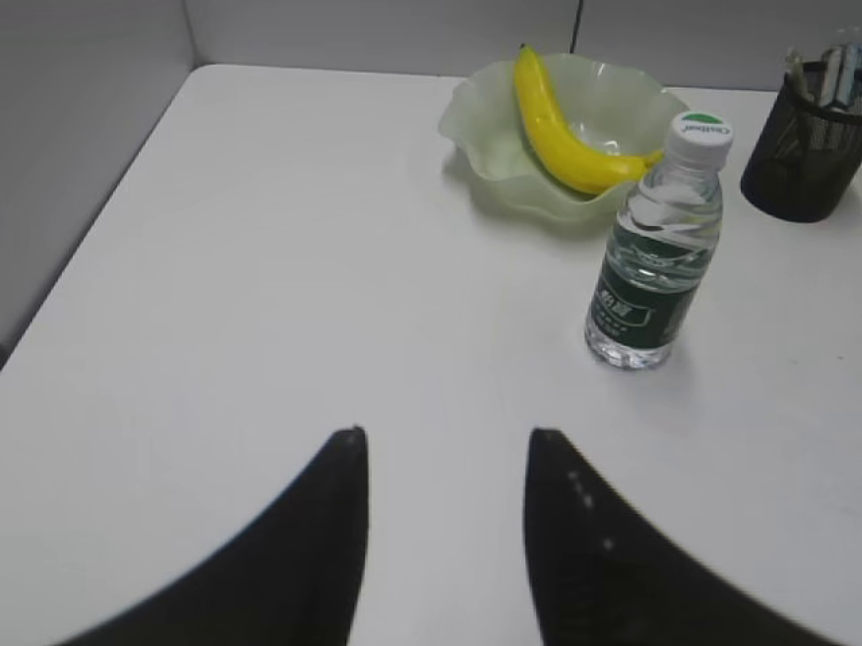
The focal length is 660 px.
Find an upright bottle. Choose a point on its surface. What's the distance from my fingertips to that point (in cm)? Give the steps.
Where the fingertips would meet: at (446, 494), depth ≈ 12.0 cm
Upright bottle: at (656, 257), depth ≈ 37.1 cm
Ahead = object depth - fingertip depth = 37.1 - 12.0 = 25.1 cm
Right of the fingertips ≈ 12.3 cm
Down from the fingertips ≈ -5.8 cm
Distance = √(ahead² + right² + down²) = √(25.1² + 12.3² + (-5.8)²) = 28.5 cm
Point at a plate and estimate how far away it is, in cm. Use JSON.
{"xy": [501, 141], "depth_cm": 60.9}
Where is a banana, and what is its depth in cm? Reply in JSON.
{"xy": [559, 121], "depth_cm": 57.2}
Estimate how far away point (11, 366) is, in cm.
43.2
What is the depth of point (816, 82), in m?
0.533
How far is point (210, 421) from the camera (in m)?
0.407
